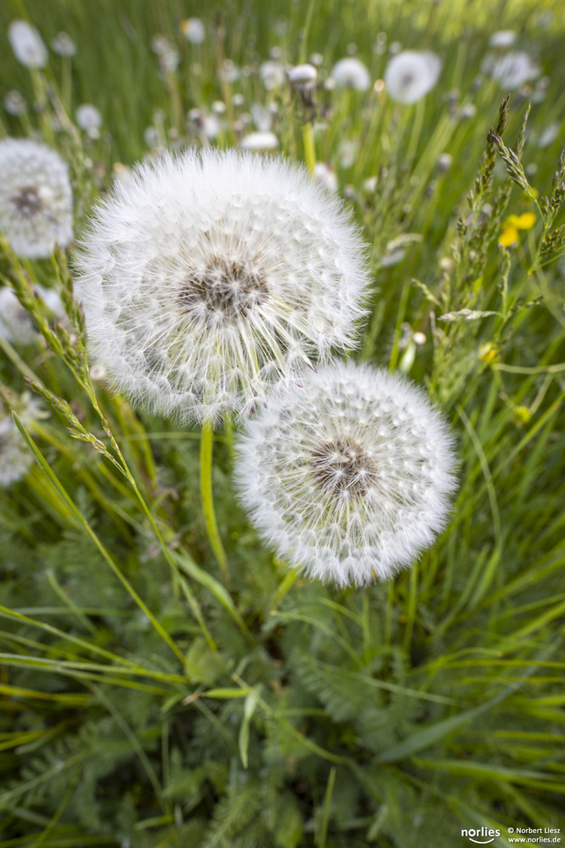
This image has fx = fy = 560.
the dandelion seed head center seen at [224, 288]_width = 1.6 cm
